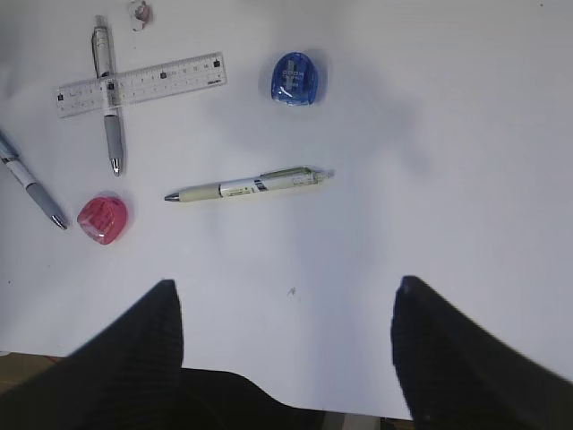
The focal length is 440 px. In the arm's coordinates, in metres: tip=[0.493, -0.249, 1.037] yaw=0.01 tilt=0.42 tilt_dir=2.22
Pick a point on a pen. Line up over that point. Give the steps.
Pen: at (299, 176)
Spot straight below the gripper: (356, 202)
Offset right in the picture: about -0.046 m
Offset up in the picture: about 0.020 m
Picture right, in the arm's axes = (cos(yaw), sin(yaw)) = (cos(0.01), sin(0.01)) = (1.000, 0.010)
Picture up, in the arm's axes = (-sin(yaw), cos(yaw)) = (-0.010, 1.000)
Move = offset right * picture right + offset up * picture up = -0.046 * (1.000, 0.010) + 0.020 * (-0.010, 1.000) = (-0.046, 0.020) m
Goal = tip + move = (0.493, -0.249) + (-0.046, 0.020) = (0.447, -0.229) m
Length of the move = sqrt((-0.046)^2 + 0.020^2) = 0.050 m
Lined up before the move (within 0.02 m)? 0.050 >= 0.02, so no
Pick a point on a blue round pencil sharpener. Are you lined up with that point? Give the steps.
Blue round pencil sharpener: at (295, 75)
Spot straight below the gripper: (356, 202)
Offset right in the picture: about -0.049 m
Offset up in the picture: about 0.101 m
Picture right, in the arm's axes = (cos(yaw), sin(yaw)) = (cos(0.01), sin(0.01)) = (1.000, 0.010)
Picture up, in the arm's axes = (-sin(yaw), cos(yaw)) = (-0.010, 1.000)
Move = offset right * picture right + offset up * picture up = -0.049 * (1.000, 0.010) + 0.101 * (-0.010, 1.000) = (-0.050, 0.101) m
Goal = tip + move = (0.493, -0.249) + (-0.050, 0.101) = (0.443, -0.148) m
Length of the move = sqrt((-0.050)^2 + 0.101^2) = 0.113 m
Lined up (within 0.02 m)? 0.113 >= 0.02, so no
